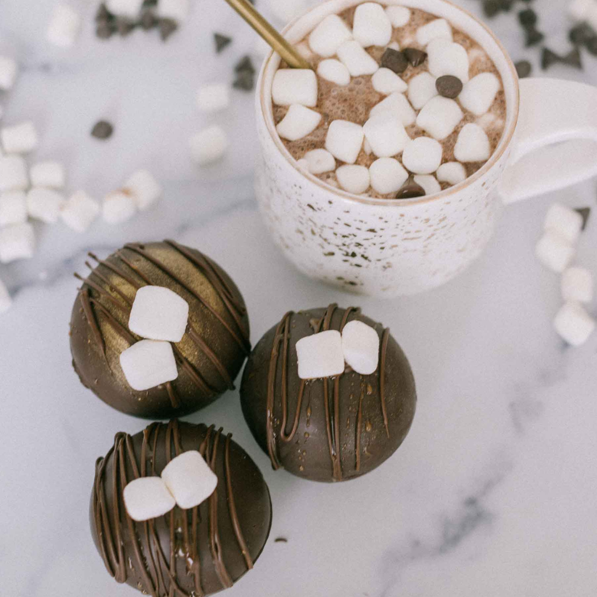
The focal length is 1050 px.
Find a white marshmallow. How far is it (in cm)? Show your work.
Position in the image: (158, 314)
Edge pixels: (132, 304), (186, 325)
Span in pixels = √((186 − 132)² + (325 − 304)²) = 58 px
Physical span ≈ 1.9 cm
Distance = focal length × physical span / span in pixels = 1050 × 1.9 / 58 = 34.4 cm
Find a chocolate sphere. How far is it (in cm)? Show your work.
Position in the image: (192, 353)
Edge pixels: (73, 307), (249, 350)
Span in pixels = √((249 − 73)² + (350 − 307)²) = 181 px
Physical span ≈ 6.2 cm
Distance = focal length × physical span / span in pixels = 1050 × 6.2 / 181 = 36.0 cm
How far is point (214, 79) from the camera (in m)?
0.45
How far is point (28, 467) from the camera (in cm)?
39.6
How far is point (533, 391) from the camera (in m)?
0.41
